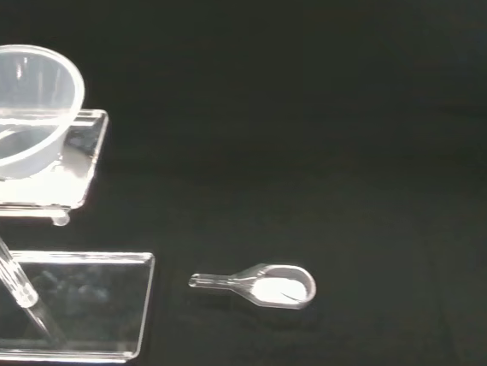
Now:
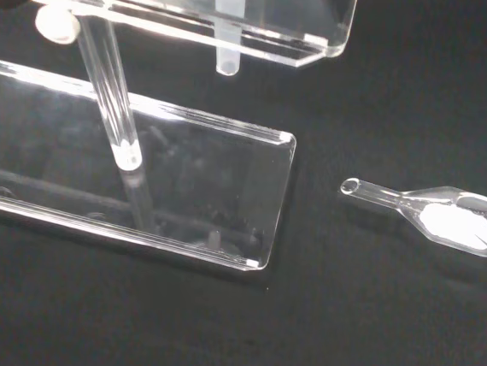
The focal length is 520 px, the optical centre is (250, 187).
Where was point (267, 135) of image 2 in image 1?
[133, 257]
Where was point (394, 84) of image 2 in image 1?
[225, 200]
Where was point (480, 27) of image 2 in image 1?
[283, 147]
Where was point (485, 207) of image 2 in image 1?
[290, 272]
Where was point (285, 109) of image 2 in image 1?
[146, 235]
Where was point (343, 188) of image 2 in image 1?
[190, 283]
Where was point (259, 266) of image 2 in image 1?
[133, 355]
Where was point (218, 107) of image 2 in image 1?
[94, 245]
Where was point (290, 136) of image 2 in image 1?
[150, 254]
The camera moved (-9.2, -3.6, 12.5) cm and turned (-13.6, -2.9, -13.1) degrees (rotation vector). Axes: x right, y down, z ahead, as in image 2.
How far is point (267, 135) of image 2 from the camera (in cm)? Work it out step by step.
Match in image 1: (133, 257)
Lens distortion: small
Without the rotation = (133, 257) rotated by (13.6, 2.9, 13.1) degrees = (161, 109)
Disparity in x = 161 − 267 = -106 px
Pixels from centre = 161 − 250 = -89 px
Depth = (focal length × move right − pixels from centre × move ahead) / disparity = (520 × (-9.2) − (-89) × 12.5) / (-106) = (-4784 − (-1112.5)) / (-106) = -3671.5 / (-106) = 34.6 cm
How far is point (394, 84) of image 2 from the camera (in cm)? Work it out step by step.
Match in image 1: (225, 200)
Lens distortion: small
Without the rotation = (225, 200) rotated by (13.6, 2.9, 13.1) degrees = (263, 73)
Disparity in x = 263 − 394 = -131 px
Pixels from centre = 263 − 250 = 13 px
Depth = (focal length × move right − pixels from centre × move ahead) / disparity = (520 × (-9.2) − 13 × 12.5) / (-131) = (-4784 − 162.5) / (-131) = -4946.5 / (-131) = 37.8 cm
